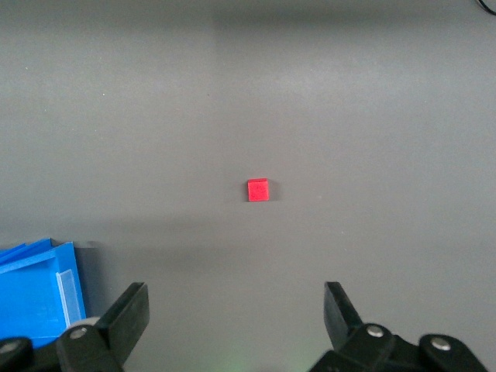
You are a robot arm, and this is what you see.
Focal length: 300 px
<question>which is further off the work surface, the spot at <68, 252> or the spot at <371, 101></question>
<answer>the spot at <68, 252></answer>
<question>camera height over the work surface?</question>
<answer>58 centimeters</answer>
